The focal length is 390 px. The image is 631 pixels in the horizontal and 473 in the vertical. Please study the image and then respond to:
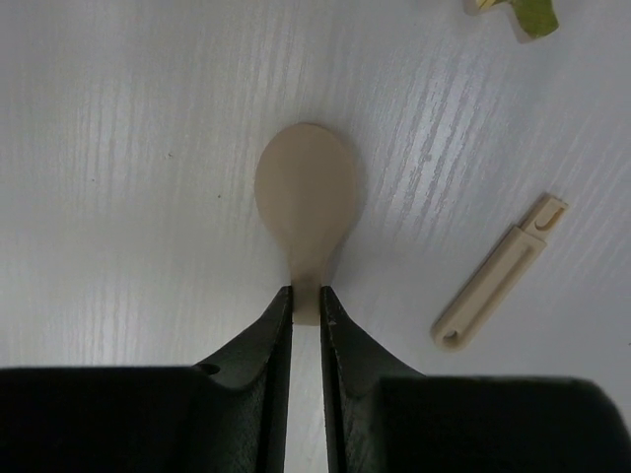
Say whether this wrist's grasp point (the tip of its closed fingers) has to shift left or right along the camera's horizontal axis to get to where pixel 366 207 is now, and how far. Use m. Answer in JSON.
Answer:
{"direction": "right", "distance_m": 0.022}

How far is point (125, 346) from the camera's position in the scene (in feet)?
0.571

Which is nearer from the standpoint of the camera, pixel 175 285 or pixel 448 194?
pixel 448 194

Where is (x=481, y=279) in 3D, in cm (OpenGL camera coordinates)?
(6.3, -1.5, -14.5)

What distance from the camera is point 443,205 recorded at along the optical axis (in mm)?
136

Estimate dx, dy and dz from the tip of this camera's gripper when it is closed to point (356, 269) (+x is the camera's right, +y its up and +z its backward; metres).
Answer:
(0.019, 0.009, 0.000)

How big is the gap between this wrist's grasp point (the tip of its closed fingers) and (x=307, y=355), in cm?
3.6

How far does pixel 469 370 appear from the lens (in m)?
0.167

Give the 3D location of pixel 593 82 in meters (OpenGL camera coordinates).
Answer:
(0.084, 0.048, -0.116)

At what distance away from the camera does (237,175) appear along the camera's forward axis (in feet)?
0.447

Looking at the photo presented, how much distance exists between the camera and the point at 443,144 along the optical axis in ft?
0.416

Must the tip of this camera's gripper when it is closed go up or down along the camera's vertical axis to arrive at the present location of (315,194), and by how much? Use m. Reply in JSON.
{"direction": "up", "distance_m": 0.035}

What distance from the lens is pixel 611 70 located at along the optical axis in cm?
11.4

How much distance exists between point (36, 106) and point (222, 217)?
7.2cm

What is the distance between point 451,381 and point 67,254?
16.6 cm

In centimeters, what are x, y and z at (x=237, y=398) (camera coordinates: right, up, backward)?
(-0.9, -1.8, -4.3)

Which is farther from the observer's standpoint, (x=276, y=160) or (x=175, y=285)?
(x=175, y=285)

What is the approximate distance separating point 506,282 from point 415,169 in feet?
0.187

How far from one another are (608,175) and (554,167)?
0.061ft

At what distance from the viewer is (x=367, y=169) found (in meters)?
0.132

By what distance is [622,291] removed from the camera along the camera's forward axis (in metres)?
0.145

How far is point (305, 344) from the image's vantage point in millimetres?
166

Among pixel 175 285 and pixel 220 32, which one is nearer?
pixel 220 32

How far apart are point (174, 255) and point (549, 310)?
0.150m

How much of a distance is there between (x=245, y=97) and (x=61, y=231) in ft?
0.302
